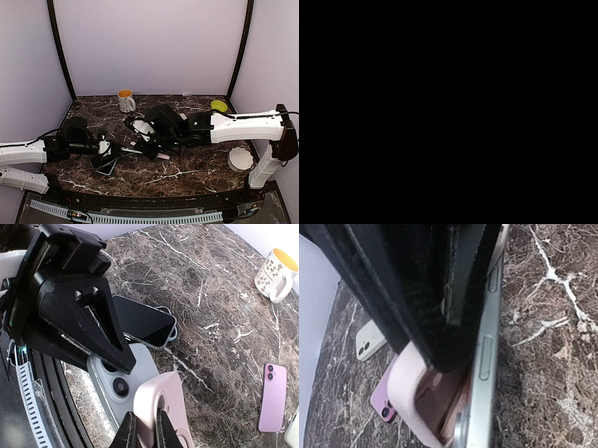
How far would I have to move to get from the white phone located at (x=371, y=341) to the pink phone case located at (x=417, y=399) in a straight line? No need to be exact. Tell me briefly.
Around 43 cm.

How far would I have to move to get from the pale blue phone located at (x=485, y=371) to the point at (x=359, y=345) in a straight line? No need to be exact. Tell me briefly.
Around 47 cm.

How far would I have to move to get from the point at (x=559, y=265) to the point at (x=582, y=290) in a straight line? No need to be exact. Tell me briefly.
Around 5 cm.

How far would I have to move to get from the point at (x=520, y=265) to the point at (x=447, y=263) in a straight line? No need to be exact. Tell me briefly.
Around 28 cm.

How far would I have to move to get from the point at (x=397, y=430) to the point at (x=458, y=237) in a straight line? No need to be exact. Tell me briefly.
Around 33 cm.

